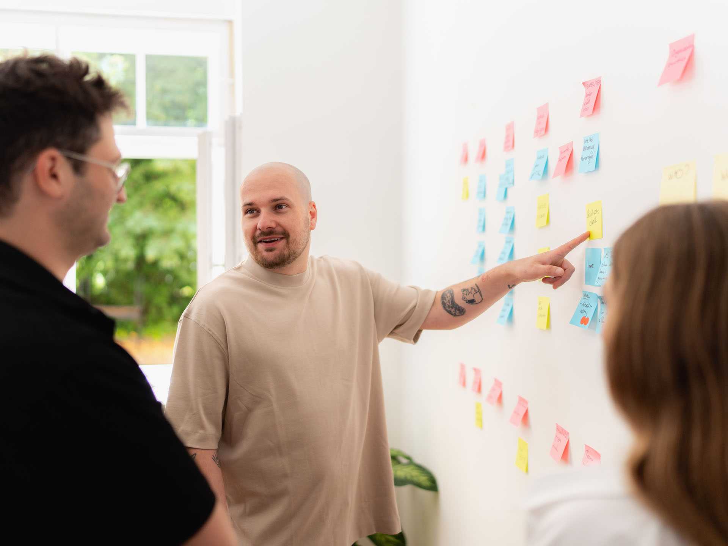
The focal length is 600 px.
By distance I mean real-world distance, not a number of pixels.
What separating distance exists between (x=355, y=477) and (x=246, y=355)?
1.58 feet

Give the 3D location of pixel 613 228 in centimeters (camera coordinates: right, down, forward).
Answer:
(51, -9, 122)

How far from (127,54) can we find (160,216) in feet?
17.5

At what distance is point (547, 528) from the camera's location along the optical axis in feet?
2.11

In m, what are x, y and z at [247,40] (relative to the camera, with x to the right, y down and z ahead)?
(-0.54, -1.08, 2.78)

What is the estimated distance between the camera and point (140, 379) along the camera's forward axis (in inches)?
31.5

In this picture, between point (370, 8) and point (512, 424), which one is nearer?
point (512, 424)

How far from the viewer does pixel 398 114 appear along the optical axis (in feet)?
9.54

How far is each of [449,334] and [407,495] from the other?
3.09 ft

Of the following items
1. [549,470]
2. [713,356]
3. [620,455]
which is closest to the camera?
[713,356]

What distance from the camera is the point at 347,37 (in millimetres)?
2854

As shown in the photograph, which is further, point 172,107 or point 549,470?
point 172,107

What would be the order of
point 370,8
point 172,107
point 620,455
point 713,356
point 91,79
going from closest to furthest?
point 713,356
point 91,79
point 620,455
point 370,8
point 172,107

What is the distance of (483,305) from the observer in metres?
1.69

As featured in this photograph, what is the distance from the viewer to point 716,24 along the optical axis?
94 cm

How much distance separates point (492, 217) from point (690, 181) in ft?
2.76

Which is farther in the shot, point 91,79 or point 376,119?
point 376,119

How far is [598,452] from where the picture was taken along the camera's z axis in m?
1.27

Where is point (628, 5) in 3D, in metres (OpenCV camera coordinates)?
(0.51, -0.52, 1.16)

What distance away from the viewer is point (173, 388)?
161 cm

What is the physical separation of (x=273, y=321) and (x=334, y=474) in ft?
1.49

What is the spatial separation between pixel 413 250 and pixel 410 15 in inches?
42.4

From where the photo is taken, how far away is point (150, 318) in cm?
895
